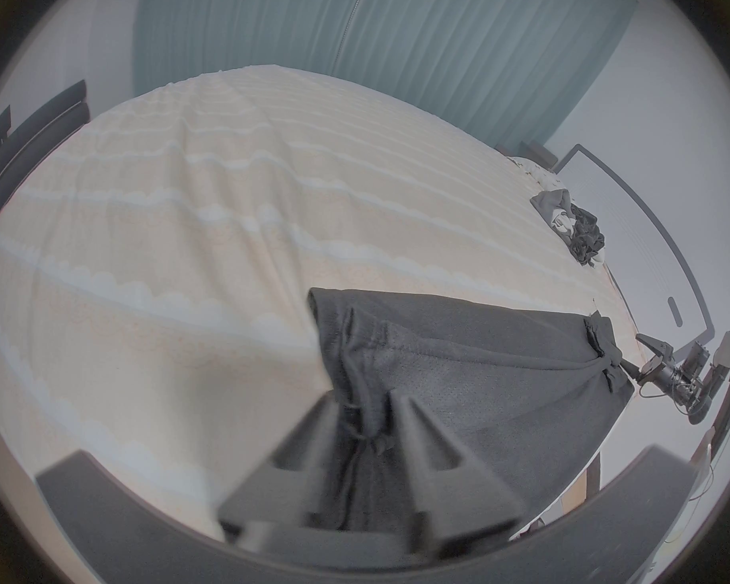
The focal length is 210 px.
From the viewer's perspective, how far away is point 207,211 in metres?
0.114

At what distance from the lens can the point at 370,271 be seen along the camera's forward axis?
0.435ft

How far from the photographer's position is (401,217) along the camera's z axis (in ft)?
0.594

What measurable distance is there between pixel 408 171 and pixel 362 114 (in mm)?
263

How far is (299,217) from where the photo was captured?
135 millimetres

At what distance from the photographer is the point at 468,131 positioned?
1.198 m

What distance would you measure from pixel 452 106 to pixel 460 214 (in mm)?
1512

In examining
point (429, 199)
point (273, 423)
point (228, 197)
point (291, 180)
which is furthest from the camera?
point (429, 199)

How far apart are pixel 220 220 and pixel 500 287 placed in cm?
24.3

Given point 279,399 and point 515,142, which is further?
point 515,142

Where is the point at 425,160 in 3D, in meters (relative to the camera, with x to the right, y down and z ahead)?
(0.106, -0.228, 0.314)

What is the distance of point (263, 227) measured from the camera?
121mm

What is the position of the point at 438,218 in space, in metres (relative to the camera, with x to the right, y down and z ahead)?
(0.079, -0.078, 0.206)

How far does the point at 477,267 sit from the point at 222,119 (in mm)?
356

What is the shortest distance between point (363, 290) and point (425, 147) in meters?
0.412

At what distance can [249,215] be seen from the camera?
123 mm

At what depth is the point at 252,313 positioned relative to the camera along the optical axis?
93mm

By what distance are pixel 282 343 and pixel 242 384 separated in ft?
0.084

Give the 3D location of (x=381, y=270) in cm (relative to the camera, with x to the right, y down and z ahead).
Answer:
(1.1, -1.4, 13.6)

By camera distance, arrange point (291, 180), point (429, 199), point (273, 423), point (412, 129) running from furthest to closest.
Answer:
1. point (412, 129)
2. point (429, 199)
3. point (291, 180)
4. point (273, 423)

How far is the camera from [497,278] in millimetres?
190

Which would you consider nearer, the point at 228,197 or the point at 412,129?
the point at 228,197

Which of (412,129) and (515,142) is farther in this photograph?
(515,142)
